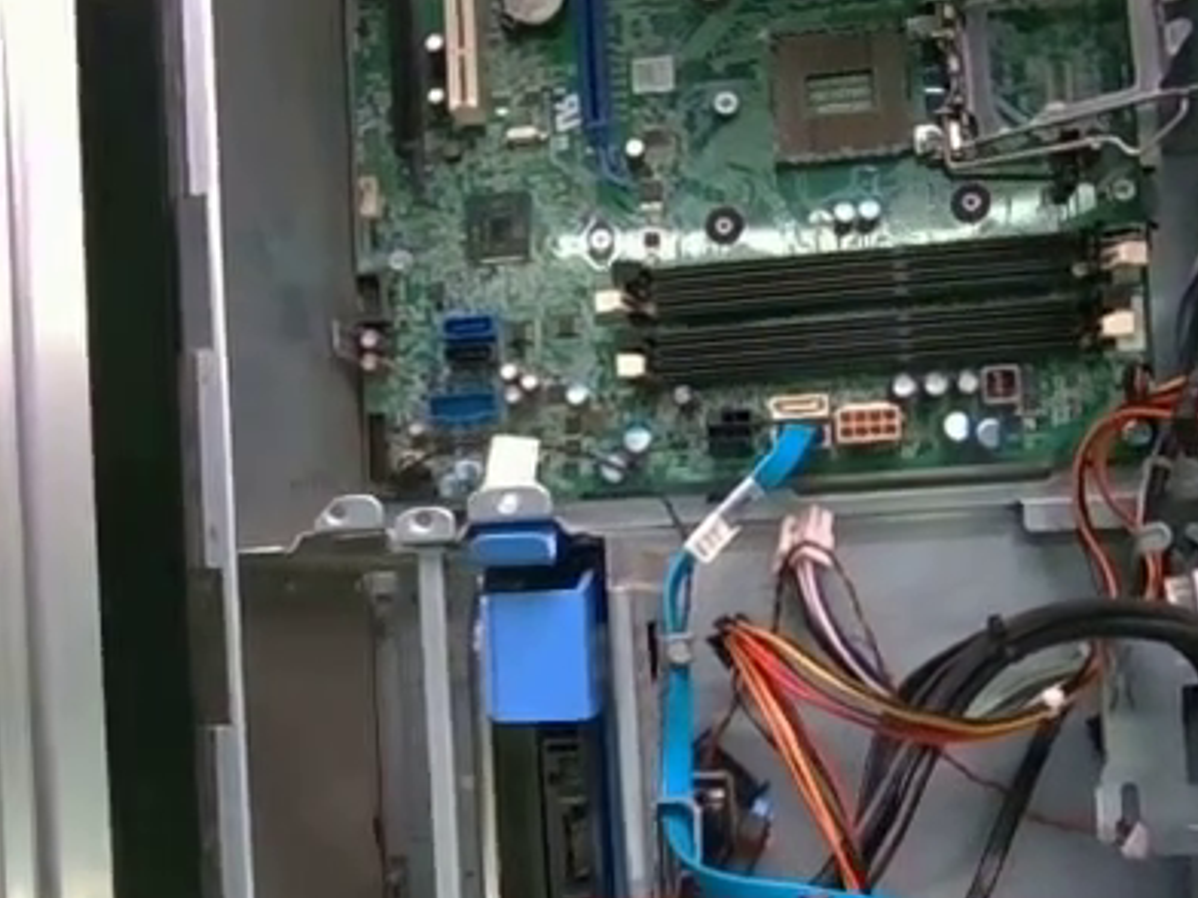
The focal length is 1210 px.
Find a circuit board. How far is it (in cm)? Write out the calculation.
Pixel: (661, 218)
Endpoints: (359, 158), (1135, 158)
Span in the image = 1135 - 359 = 776 px
Real span ~ 24.2 cm
Depth = focal length * real span / span in the image = 1210 * 24.2 / 776 = 37.7 cm
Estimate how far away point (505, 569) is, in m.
0.25
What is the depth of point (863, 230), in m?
0.37
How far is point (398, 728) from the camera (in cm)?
40.6
